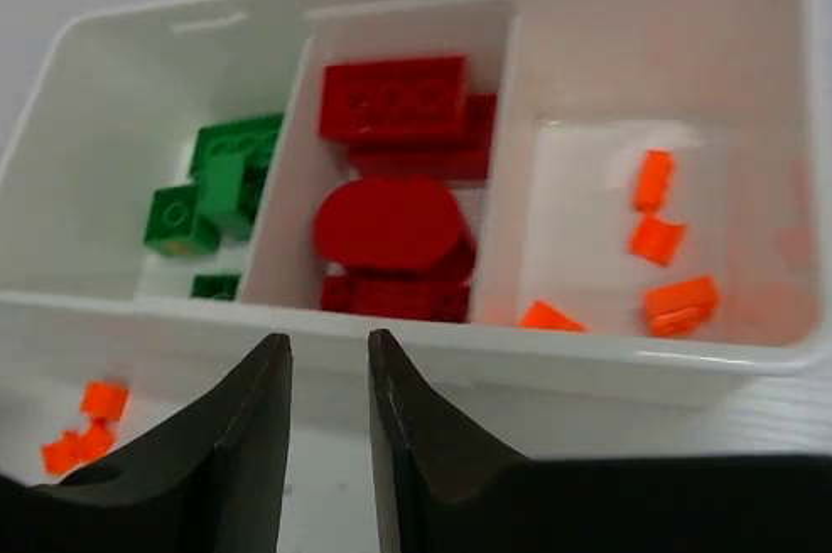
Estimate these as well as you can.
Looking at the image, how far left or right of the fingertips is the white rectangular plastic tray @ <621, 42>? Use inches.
I'd say 4.2 in to the right.
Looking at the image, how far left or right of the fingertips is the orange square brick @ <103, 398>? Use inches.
I'd say 4.4 in to the left.
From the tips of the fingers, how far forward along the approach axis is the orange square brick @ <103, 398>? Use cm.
Roughly 7.2 cm.
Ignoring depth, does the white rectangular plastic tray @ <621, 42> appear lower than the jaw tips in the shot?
No.
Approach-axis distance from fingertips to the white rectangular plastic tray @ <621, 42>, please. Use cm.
Approx. 13.8 cm.
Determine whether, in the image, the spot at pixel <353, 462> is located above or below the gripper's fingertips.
The spot at pixel <353, 462> appears below the gripper's fingertips in the image.
